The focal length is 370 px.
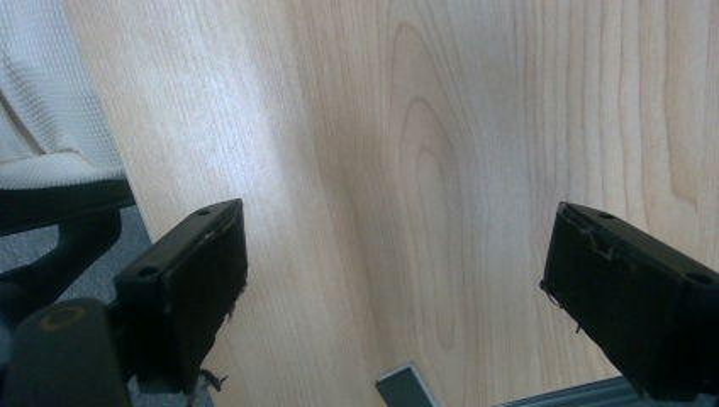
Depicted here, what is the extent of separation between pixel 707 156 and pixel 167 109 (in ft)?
0.783

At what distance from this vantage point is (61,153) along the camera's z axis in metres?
0.211

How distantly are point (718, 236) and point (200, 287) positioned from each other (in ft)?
0.769

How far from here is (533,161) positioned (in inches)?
6.38

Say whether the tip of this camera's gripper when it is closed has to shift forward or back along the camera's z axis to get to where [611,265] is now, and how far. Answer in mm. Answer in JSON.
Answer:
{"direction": "back", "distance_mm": 37}

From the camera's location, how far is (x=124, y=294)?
0.204 ft

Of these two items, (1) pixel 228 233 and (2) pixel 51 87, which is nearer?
(1) pixel 228 233

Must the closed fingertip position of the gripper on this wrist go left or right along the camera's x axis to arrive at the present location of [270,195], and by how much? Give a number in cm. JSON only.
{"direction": "left", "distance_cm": 4.6}

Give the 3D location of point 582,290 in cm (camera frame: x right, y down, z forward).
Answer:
(5.2, 2.0, 8.4)

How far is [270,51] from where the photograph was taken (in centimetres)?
14.1

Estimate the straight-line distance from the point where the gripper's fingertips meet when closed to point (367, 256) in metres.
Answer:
0.056

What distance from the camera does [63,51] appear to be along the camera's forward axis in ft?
0.562

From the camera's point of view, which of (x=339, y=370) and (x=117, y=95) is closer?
(x=117, y=95)

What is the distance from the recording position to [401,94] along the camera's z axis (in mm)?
150

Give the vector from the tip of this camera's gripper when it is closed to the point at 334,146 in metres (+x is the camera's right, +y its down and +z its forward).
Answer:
(-0.019, -0.032, 0.041)

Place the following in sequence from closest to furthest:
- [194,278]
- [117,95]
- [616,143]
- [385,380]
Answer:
[194,278], [117,95], [616,143], [385,380]

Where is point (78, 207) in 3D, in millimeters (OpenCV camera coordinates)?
(-222, 3, 290)

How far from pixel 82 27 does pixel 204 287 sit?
122 mm

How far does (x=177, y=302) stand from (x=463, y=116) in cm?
12.9

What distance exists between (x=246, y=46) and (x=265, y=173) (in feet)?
0.163

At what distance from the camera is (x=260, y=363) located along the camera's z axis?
17.6 centimetres

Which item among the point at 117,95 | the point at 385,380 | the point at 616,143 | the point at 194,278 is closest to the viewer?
the point at 194,278

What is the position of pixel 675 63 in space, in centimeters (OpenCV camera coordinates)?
(13.6, -6.0, 15.7)

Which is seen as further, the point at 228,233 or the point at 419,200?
the point at 419,200

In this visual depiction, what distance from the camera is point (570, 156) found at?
6.42 inches

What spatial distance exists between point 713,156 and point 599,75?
0.234 ft

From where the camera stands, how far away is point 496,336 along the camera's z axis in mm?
184
